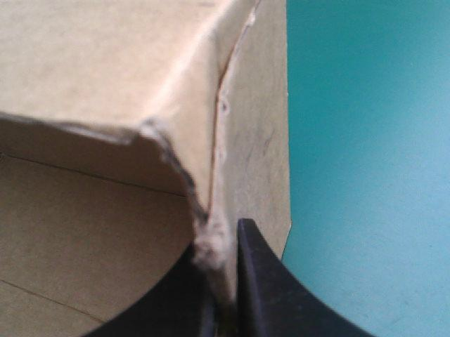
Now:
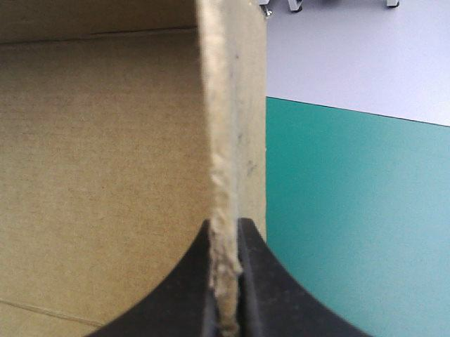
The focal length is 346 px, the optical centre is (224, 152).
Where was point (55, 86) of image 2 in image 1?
out of view
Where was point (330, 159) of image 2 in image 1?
[361, 29]
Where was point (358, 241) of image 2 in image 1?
[391, 143]
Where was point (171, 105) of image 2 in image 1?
out of view
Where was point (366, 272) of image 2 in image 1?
[400, 192]
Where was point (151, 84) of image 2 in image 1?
out of view
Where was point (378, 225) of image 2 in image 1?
[431, 124]
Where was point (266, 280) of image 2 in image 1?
on the gripper
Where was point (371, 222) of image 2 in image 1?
[419, 118]
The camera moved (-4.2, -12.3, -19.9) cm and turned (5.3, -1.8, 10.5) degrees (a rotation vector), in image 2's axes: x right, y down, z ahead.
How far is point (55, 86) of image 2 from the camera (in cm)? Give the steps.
Same point in image 1: out of view, so can't triangulate
Depth by eye: about 22.4 cm
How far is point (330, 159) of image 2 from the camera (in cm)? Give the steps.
Same point in image 1: (361, 29)
Lens distortion: small
With the camera's turn undone = (361, 29) rotated by (-5.3, 1.8, -10.5) degrees = (348, 39)
Shift in y = 39 - 159 = -120 px
Pixels from centre = 39 - 152 = -113 px
Depth = (focal length * move down - pixels from centre * move ahead) / shift = (346 * (-12.3) - (-113) * (-19.9)) / (-120) = (-4255.8 - 2248.7) / (-120) = -6504.5 / (-120) = 54.2 cm
